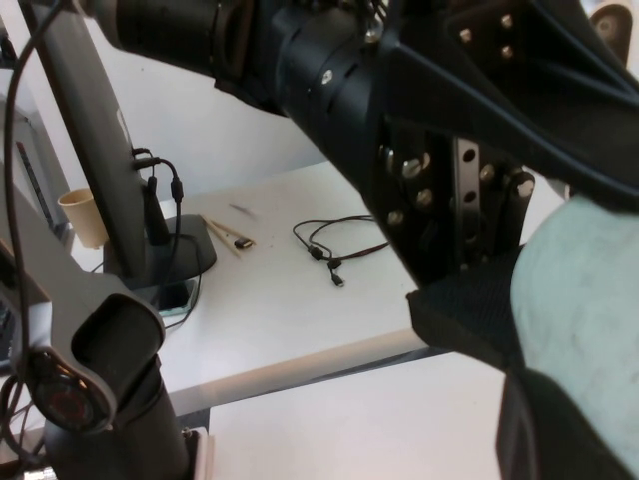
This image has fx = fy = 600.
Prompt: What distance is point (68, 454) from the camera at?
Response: 0.453 m

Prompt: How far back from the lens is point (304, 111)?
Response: 0.233 m

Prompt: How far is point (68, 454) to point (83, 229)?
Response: 0.675 m

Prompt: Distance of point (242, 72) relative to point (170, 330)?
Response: 0.550 m

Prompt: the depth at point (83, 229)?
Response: 1.061 m

